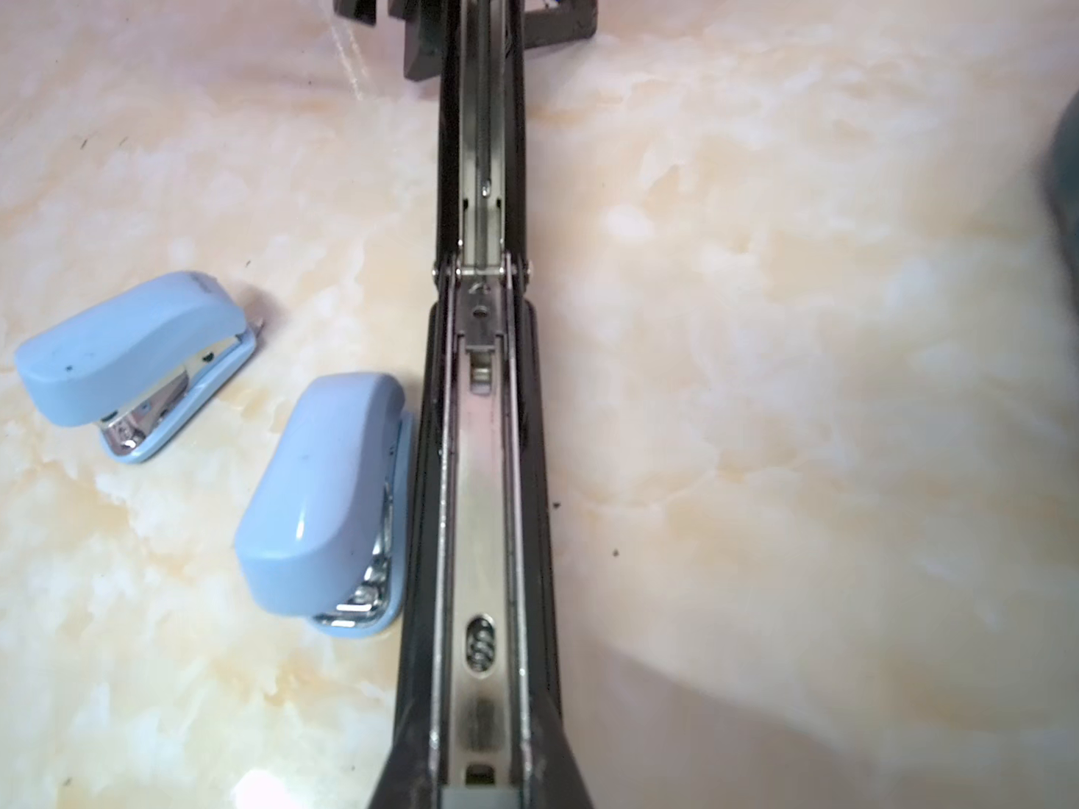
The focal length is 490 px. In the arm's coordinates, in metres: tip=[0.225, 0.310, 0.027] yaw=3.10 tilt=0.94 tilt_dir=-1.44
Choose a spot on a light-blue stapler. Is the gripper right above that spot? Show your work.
Light-blue stapler: at (137, 360)
Going straight down, the gripper lands at: (469, 724)
Gap right in the image ≈ -0.096 m
Gap up in the image ≈ 0.087 m
Image right, in the arm's axes = (cos(yaw), sin(yaw)) = (cos(3.10), sin(3.10)) = (-0.999, 0.042)
Image up, in the arm's axes = (-sin(yaw), cos(yaw)) = (-0.042, -0.999)
Move = gap right × image right + gap up × image up = -0.096 × (-0.999, 0.042) + 0.087 × (-0.042, -0.999) = (0.092, -0.091) m
New position = tip + move = (0.225, 0.310) + (0.092, -0.091) = (0.317, 0.219) m
Distance to move = √(0.092² + (-0.091)²) = 0.129 m
Lined up (within 0.02 m)? 0.129 ≥ 0.02, so no
